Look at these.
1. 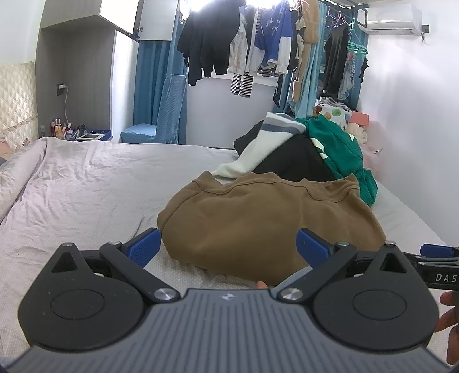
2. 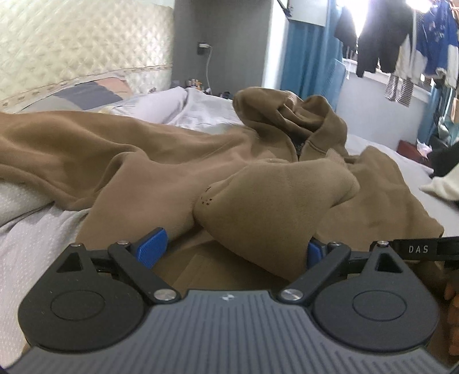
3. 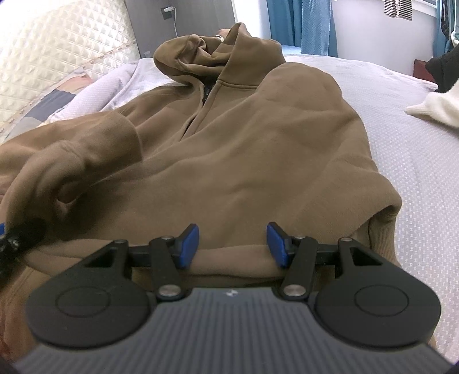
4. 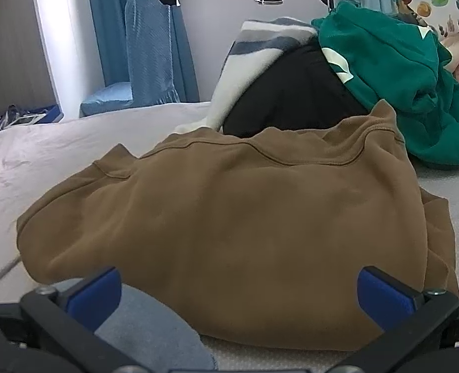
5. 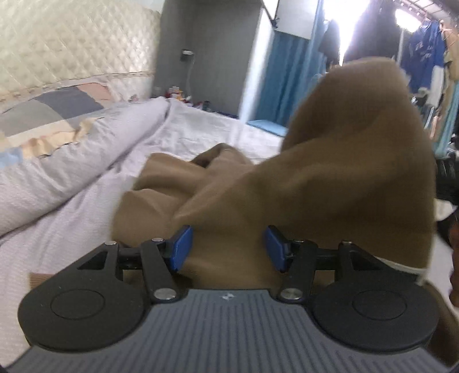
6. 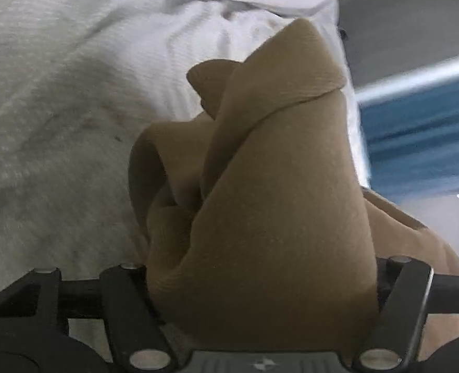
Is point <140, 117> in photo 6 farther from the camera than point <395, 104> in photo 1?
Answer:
Nope
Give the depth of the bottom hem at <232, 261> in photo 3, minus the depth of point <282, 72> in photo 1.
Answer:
-1.28 m
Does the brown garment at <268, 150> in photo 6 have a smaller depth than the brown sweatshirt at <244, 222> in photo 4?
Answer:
Yep
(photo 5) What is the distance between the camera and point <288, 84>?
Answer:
2.01 m
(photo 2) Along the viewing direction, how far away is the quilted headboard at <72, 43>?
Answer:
0.49 m
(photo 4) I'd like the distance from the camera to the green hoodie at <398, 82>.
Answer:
0.56 m
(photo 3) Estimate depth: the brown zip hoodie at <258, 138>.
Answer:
0.22 m
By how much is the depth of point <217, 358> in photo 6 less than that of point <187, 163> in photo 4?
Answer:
0.36 m
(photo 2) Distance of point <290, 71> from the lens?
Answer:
1.96 m
